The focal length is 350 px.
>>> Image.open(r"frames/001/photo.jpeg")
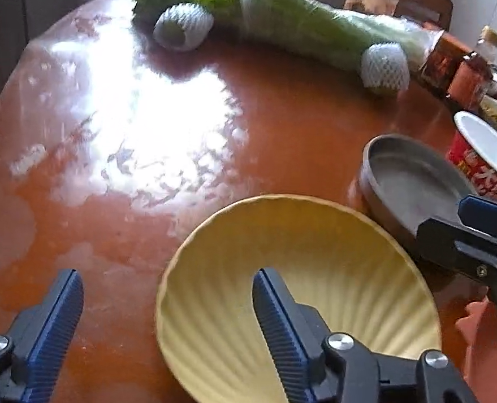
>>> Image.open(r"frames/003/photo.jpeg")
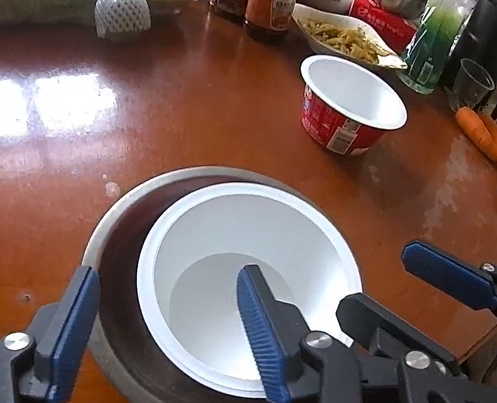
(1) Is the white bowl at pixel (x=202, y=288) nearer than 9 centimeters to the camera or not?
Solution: no
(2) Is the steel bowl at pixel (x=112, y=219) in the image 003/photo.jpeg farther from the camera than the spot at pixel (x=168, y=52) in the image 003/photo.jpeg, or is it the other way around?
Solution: spot at pixel (x=168, y=52) in the image 003/photo.jpeg
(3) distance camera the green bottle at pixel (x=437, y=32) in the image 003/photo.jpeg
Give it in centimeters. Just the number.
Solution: 39.3
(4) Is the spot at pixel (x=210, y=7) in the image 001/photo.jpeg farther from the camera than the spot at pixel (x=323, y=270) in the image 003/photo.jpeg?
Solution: yes
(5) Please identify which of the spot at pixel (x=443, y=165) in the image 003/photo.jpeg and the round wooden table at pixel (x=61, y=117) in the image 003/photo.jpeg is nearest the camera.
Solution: round wooden table at pixel (x=61, y=117) in the image 003/photo.jpeg
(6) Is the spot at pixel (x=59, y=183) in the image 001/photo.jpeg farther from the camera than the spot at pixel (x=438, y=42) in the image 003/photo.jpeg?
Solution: no
